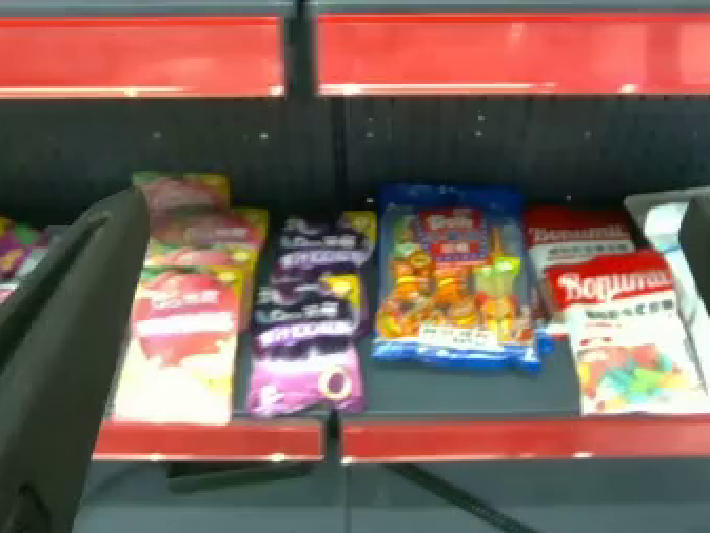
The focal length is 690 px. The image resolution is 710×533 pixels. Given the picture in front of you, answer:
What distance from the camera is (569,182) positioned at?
2.619ft

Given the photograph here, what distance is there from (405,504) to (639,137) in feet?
1.886

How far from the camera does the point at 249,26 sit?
34.1cm

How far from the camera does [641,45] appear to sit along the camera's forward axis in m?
0.339

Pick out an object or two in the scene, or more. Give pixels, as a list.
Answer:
- black cable (496, 515)

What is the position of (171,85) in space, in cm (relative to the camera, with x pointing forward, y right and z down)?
(35.5, -9.5, -9.3)

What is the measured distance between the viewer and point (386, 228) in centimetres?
73.6

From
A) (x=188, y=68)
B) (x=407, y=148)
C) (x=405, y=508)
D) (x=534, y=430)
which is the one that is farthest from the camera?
(x=405, y=508)

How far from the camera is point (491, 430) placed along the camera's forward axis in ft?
2.081

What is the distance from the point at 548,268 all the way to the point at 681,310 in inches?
5.23

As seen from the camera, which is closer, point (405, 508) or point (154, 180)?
point (154, 180)

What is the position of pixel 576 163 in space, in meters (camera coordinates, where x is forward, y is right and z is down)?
(0.777, 0.250, -0.117)

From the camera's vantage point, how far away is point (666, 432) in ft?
2.103

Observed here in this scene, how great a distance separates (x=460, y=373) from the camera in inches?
25.90

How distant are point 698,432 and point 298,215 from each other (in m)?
0.468

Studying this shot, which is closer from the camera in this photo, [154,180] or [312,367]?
[312,367]

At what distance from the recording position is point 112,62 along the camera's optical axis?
13.84 inches

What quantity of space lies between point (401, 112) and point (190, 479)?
1.896 feet
